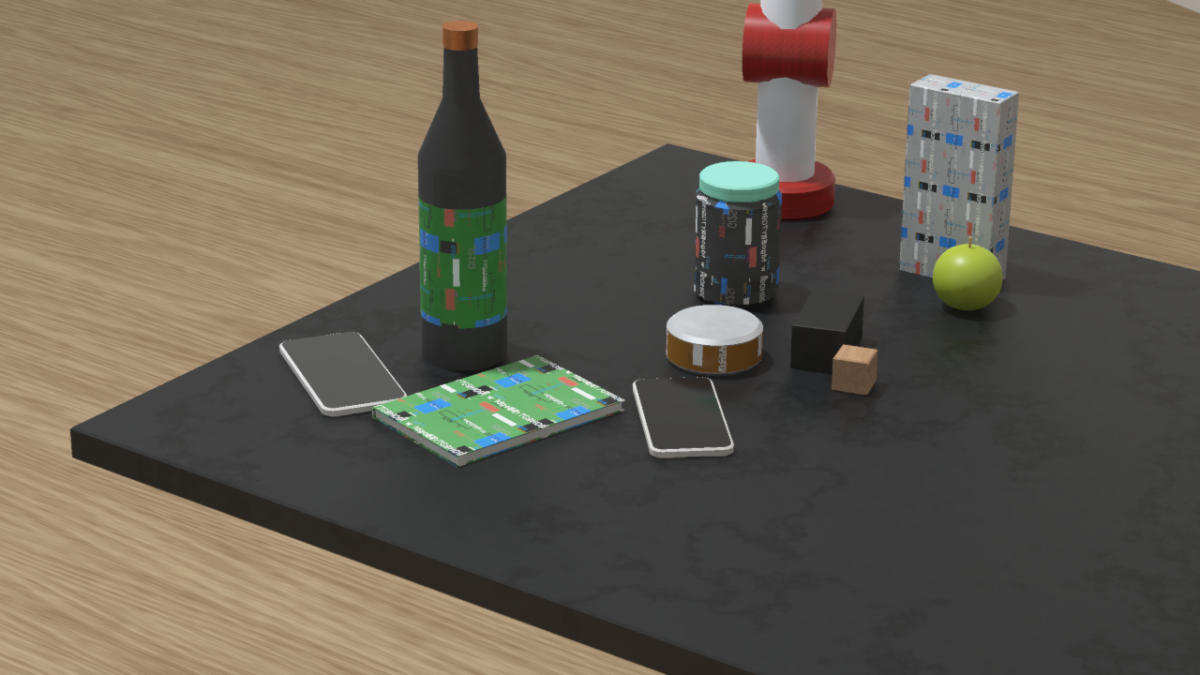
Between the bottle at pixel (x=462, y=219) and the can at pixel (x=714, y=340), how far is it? 0.24 meters
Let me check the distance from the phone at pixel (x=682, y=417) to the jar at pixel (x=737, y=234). 0.27 meters
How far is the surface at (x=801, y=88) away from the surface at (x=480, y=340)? 0.50 meters
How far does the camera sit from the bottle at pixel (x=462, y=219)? 2.30 meters
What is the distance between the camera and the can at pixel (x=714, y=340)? 2.34 meters
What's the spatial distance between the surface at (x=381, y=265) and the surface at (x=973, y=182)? 1.95 meters
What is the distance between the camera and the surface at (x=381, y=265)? 4.32 meters
